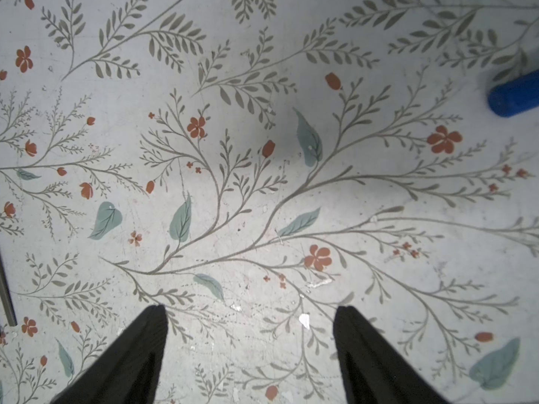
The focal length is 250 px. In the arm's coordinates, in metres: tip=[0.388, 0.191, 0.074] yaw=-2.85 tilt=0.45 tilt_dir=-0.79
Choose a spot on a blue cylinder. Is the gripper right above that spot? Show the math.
Blue cylinder: at (513, 92)
Going straight down, the gripper lands at: (277, 253)
Gap right in the image ≈ 0.110 m
Gap up in the image ≈ 0.086 m
Image right, in the arm's axes = (cos(yaw), sin(yaw)) = (cos(-2.85), sin(-2.85)) = (-0.958, -0.287)
Image up, in the arm's axes = (-sin(yaw), cos(yaw)) = (0.287, -0.958)
Move = gap right × image right + gap up × image up = 0.110 × (-0.958, -0.287) + 0.086 × (0.287, -0.958) = (-0.081, -0.114) m
Goal = tip + move = (0.388, 0.191) + (-0.081, -0.114) = (0.307, 0.077) m
Distance to move = √((-0.081)² + (-0.114)²) = 0.140 m
Lined up (within 0.02 m)? 0.140 ≥ 0.02, so no
